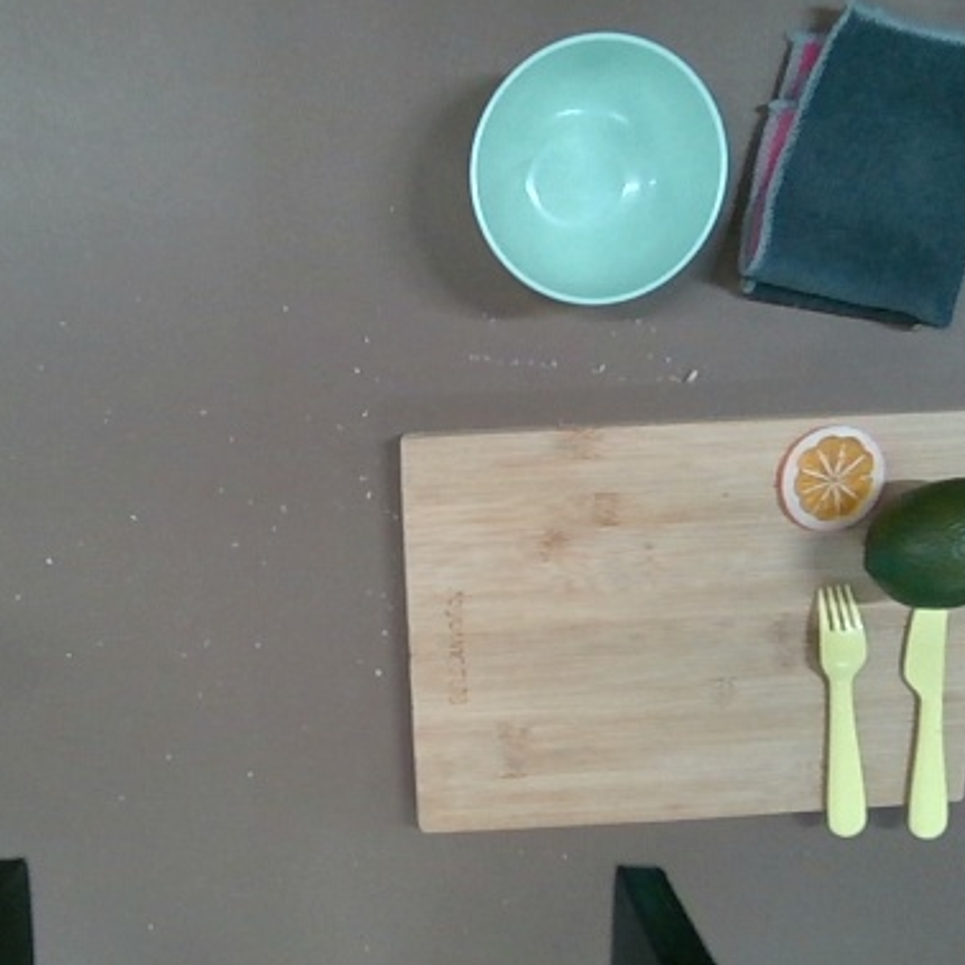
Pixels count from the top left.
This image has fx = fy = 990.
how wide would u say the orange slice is 0.057 metres
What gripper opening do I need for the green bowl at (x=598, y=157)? 0.120 metres
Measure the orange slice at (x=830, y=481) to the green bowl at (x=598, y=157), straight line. 0.213 metres
